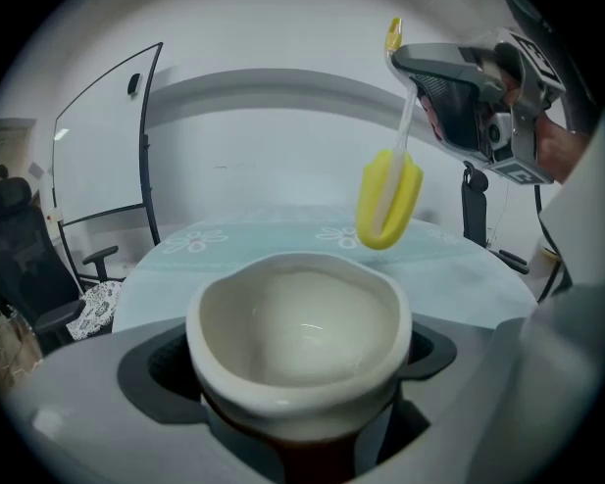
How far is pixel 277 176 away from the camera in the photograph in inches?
33.38

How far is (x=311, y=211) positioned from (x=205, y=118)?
86.9 cm

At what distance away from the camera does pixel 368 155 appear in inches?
34.73

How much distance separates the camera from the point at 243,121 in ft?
2.282

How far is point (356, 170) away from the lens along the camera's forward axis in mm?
910

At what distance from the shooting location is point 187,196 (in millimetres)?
785

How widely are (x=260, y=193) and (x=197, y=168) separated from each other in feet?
1.421

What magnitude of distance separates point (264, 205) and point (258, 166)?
0.241 metres

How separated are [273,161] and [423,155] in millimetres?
1201

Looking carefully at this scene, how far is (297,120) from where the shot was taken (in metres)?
0.744

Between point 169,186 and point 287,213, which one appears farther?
point 169,186

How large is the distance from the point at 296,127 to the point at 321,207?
0.510 meters

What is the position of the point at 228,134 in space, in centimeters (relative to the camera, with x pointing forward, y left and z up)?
(70.7, 43.0, 63.6)

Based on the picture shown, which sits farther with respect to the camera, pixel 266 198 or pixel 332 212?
pixel 266 198

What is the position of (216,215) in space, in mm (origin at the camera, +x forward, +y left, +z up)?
(864, 553, 174)

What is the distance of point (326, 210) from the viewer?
2.491ft

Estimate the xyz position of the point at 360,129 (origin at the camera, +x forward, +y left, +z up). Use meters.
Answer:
(0.813, -0.386, 0.746)

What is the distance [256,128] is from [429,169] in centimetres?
138.8

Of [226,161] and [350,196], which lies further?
[350,196]

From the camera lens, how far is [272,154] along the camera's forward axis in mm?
796

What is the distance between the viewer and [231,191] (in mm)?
831
